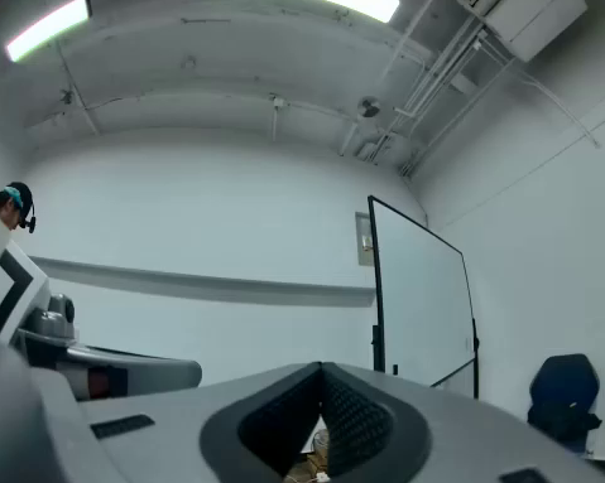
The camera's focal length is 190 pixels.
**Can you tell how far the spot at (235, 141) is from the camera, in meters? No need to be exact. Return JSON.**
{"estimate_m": 1.8}

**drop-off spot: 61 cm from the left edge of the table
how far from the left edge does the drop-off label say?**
61 cm

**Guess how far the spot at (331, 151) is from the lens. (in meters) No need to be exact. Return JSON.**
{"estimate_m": 2.1}

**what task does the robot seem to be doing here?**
no clear task visible

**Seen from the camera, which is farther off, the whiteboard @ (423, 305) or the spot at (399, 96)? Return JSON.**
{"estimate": "spot at (399, 96)"}

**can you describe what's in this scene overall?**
it's a pale room with a curved ceiling, bright lights, exposed pipes and a black-framed whiteboard near the right wall. grey robot parts fill the bottom and left, and there's a dark chair at the lower right. part of a person wearing dark headgear shows at the left edge.

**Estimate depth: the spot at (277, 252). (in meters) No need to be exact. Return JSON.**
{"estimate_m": 1.4}

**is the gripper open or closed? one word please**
closed

